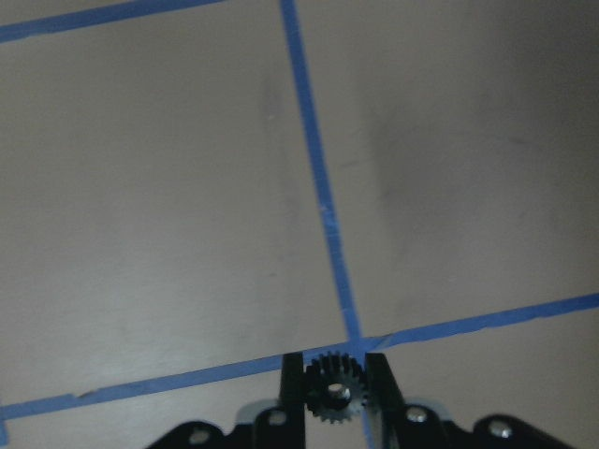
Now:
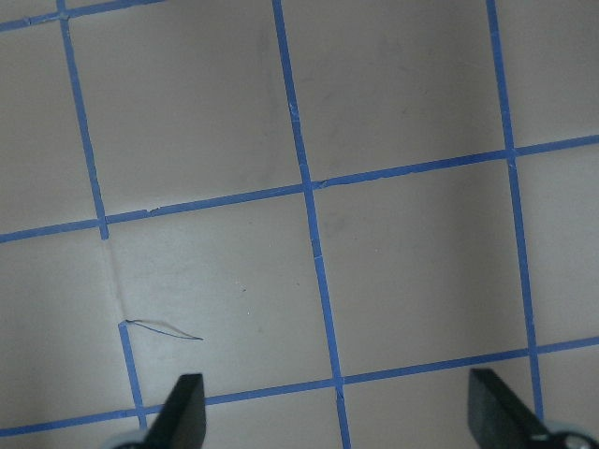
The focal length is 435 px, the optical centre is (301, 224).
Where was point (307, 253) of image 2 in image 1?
out of view
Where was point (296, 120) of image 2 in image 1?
[334, 233]
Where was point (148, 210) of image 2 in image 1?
[76, 395]
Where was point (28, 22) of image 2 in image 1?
out of view
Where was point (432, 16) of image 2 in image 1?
[570, 47]
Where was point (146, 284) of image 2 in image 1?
out of view
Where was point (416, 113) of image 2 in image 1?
[543, 216]
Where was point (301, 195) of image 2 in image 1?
hidden
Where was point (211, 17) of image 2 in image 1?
[177, 57]
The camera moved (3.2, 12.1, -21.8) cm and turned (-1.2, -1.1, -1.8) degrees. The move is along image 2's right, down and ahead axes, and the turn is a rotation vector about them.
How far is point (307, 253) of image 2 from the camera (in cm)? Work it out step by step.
Match in image 1: out of view, so can't triangulate
Depth: about 51.6 cm
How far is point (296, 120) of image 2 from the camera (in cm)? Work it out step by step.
Match in image 1: (334, 233)
Lens distortion: small
Without the rotation = (334, 233) rotated by (1.2, 1.1, 1.8) degrees = (342, 225)
Shift in y = 225 - 120 = 105 px
Pixels from centre = 225 - 224 = 1 px
Depth = (focal length * move down - pixels from centre * move ahead) / shift = (435 * 12.1 - 1 * (-21.8)) / 105 = (5263.5 - (-21.8)) / 105 = 5285.3 / 105 = 50.3 cm
